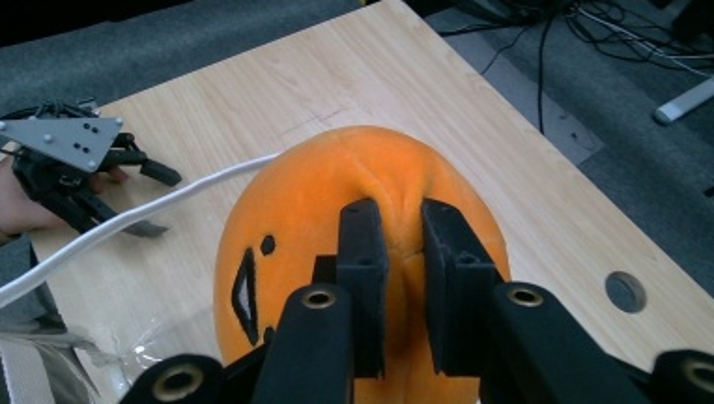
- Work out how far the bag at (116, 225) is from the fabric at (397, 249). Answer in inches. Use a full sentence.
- distance from the bag at (116, 225) to the fabric at (397, 249) is roughly 15.6 in
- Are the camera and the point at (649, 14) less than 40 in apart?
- no
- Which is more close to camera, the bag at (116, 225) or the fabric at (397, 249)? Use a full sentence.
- Of the bag at (116, 225) and the fabric at (397, 249), the one in front from the camera's view is the fabric.
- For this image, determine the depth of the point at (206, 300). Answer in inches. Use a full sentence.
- As far as I can tell, the point at (206, 300) is 16.3 in from the camera.
